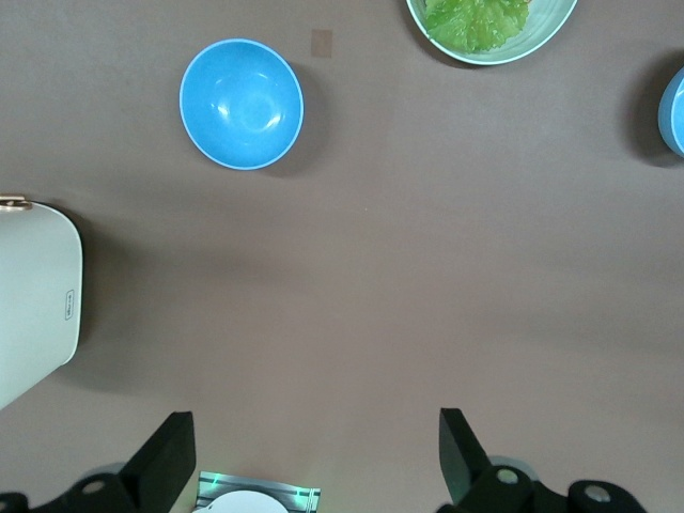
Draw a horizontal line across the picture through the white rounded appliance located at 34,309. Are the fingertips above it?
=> No.
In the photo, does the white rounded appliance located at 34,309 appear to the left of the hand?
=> Yes
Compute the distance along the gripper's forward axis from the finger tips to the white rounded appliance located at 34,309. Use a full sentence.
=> The along-axis distance from the fingertips to the white rounded appliance located at 34,309 works out to 29.2 cm.
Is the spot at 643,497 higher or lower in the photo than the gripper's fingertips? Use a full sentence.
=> In the photo, the spot at 643,497 appears lower than the gripper's fingertips.
